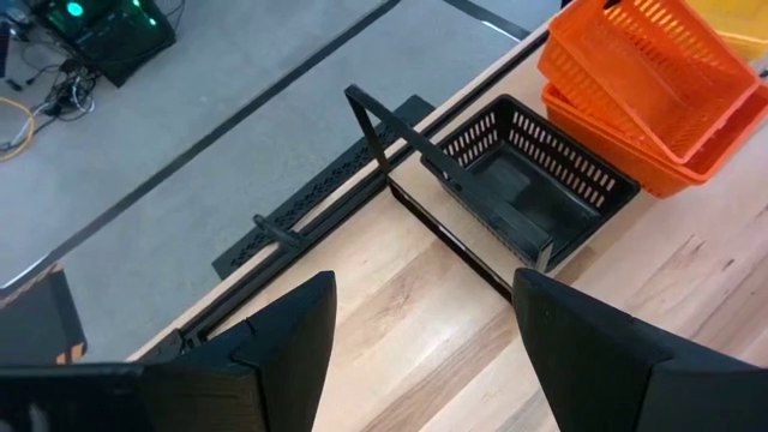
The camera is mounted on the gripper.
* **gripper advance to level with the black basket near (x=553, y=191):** 28 cm
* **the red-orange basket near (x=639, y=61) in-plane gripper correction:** 23 cm right, 7 cm up
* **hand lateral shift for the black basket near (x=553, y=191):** 16 cm right
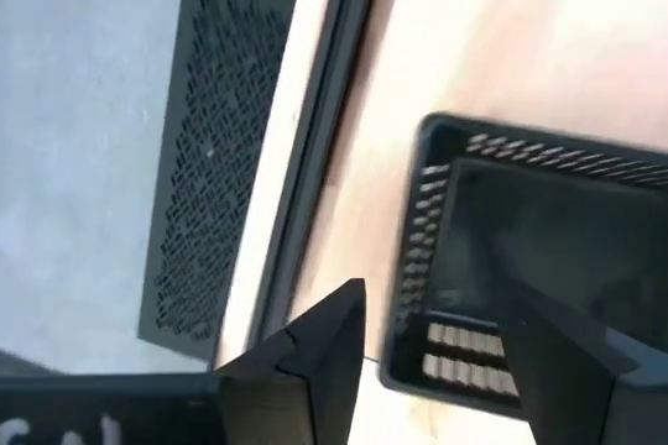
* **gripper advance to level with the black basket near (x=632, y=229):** 9 cm
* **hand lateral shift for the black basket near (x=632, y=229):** 11 cm right
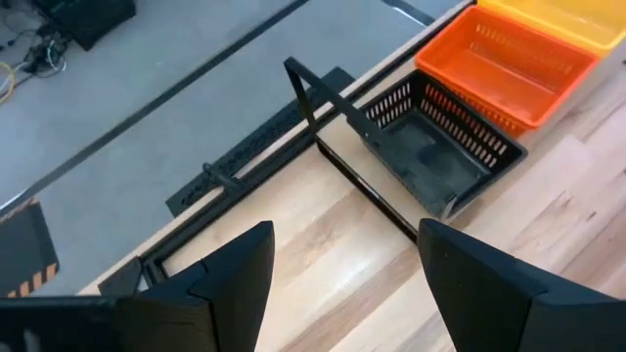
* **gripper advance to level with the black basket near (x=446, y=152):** 28 cm
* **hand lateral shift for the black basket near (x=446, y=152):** 15 cm right
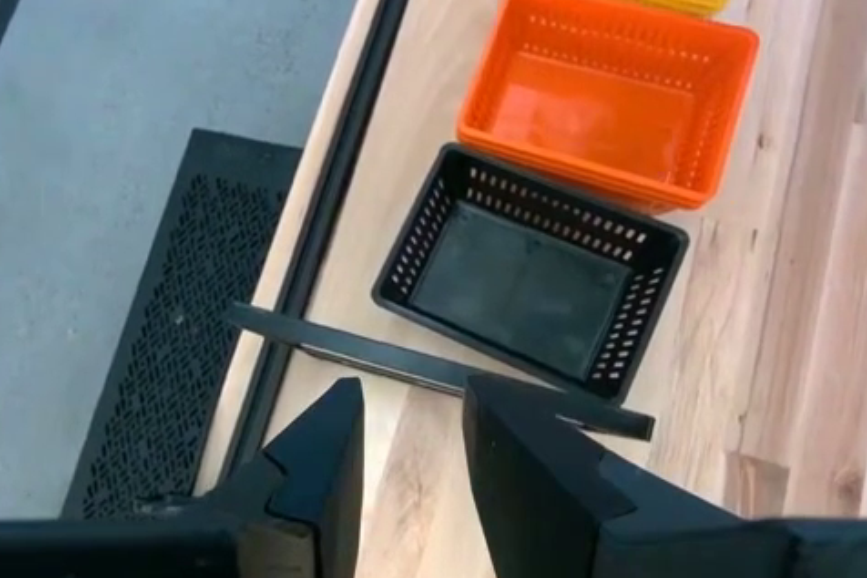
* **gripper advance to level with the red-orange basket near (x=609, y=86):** 35 cm
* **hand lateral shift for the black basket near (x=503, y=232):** 9 cm right
